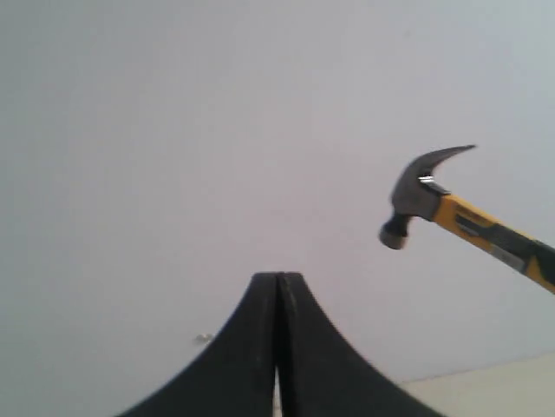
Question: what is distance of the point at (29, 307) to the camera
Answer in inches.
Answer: 19.7 inches

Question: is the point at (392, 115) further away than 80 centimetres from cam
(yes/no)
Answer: No

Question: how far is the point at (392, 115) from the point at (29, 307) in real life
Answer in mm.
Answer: 519 millimetres

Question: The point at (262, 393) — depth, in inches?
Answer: 2.5 inches

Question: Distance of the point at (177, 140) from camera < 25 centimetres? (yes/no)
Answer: No

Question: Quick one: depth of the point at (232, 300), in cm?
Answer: 58.3 centimetres

